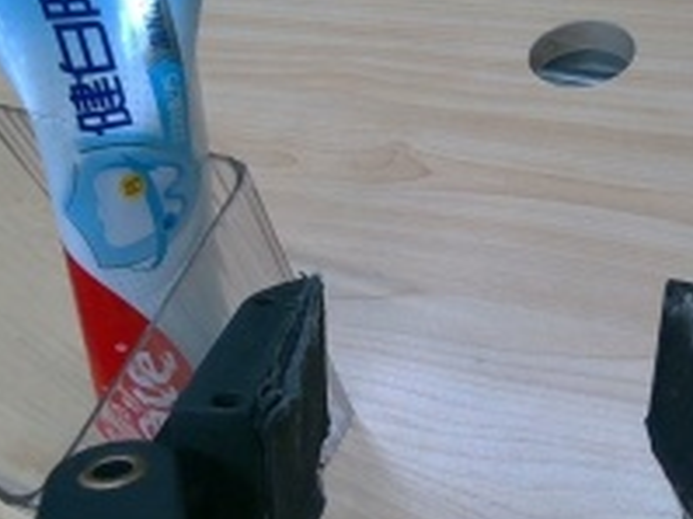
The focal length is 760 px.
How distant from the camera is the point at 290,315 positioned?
0.314 ft

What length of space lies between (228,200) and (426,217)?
5.88 inches

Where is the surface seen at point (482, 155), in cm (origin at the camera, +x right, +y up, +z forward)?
(6.0, 4.6, 33.2)

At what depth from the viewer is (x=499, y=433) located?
24.7cm

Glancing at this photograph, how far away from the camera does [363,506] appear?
0.245 metres

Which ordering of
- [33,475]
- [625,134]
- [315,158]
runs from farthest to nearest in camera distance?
1. [315,158]
2. [625,134]
3. [33,475]

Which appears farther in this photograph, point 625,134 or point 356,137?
point 356,137

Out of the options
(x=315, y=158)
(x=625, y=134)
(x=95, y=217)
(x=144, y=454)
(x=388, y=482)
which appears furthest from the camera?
(x=315, y=158)

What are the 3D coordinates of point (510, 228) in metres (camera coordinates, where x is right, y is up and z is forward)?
(0.066, 0.013, 0.302)

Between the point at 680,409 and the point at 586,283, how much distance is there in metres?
0.189

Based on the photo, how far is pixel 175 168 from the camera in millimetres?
164

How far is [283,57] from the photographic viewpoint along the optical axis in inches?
16.57

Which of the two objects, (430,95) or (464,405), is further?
(430,95)

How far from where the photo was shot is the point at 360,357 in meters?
0.284

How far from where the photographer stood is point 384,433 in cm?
26.0

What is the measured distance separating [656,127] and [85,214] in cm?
24.6

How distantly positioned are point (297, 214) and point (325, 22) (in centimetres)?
14.2

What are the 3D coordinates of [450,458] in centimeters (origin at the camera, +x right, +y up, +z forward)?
(3.5, -6.6, 24.7)

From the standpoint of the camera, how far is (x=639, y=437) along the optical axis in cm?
23.2

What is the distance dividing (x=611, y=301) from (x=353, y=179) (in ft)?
0.433

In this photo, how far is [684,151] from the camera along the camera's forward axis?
0.302m

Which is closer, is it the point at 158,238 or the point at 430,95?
the point at 158,238

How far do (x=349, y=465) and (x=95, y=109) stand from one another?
15.1cm
